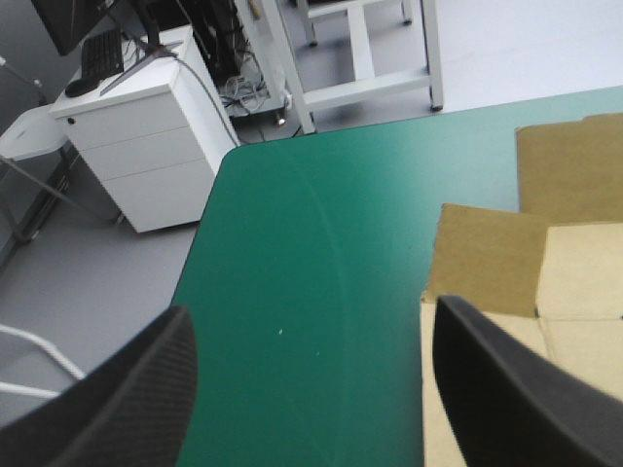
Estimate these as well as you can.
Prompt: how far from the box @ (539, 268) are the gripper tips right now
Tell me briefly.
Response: 33.4 cm from the fingertips.

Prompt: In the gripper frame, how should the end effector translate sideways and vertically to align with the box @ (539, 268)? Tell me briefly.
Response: Move 19.0 cm right and 11.3 cm down.

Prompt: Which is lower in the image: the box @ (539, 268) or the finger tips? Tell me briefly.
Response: In the image, the finger tips appear lower than the box @ (539, 268).

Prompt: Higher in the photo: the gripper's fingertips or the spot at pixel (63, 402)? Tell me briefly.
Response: In the photo, the gripper's fingertips appear higher than the spot at pixel (63, 402).

